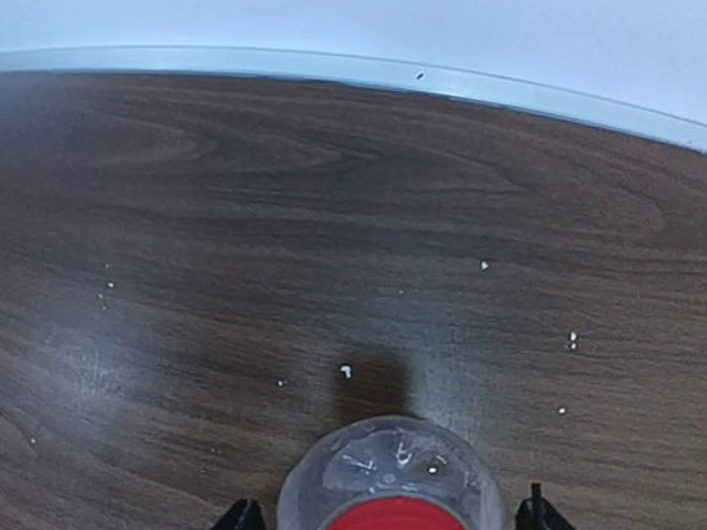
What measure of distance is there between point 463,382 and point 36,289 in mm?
245

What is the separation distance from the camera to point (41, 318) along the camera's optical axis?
25.0cm

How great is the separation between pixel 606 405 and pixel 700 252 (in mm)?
110

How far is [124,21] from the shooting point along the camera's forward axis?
0.29 metres

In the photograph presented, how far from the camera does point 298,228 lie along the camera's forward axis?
0.845ft

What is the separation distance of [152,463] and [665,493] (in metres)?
0.26

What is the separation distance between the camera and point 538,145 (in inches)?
10.50

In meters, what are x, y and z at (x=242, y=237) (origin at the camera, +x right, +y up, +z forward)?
(-0.058, 0.014, 0.258)

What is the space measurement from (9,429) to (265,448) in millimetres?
157

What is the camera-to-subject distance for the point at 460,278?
0.803 ft

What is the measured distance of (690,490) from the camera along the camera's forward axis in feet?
0.66

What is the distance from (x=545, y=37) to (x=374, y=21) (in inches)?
3.88

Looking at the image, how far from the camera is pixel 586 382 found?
225 mm

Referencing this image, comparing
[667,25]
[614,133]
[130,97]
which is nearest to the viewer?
[667,25]

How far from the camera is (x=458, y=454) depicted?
0.11m

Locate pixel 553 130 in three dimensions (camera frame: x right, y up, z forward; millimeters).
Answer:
(116, 79, 269)

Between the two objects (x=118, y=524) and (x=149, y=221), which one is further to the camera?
(x=149, y=221)

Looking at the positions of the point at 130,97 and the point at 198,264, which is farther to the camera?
the point at 130,97

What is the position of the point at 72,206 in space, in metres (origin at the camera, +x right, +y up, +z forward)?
(-0.171, 0.035, 0.270)

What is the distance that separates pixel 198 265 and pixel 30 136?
0.17 meters

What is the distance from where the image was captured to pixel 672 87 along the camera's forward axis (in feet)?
0.83

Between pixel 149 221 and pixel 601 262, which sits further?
pixel 149 221

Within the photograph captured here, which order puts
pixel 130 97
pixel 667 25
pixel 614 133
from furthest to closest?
pixel 130 97, pixel 614 133, pixel 667 25
